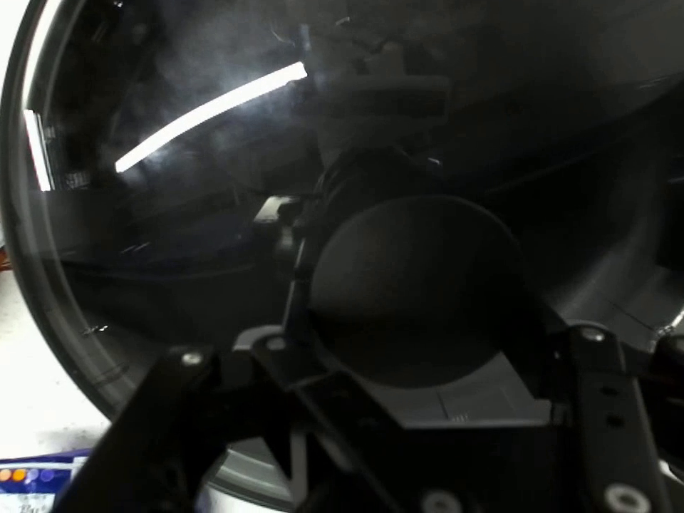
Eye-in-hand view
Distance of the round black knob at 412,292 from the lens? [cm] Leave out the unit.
14.3

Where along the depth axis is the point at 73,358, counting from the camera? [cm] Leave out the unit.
22.3

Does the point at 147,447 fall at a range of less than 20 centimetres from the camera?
yes

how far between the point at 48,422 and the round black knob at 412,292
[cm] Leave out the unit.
25.4

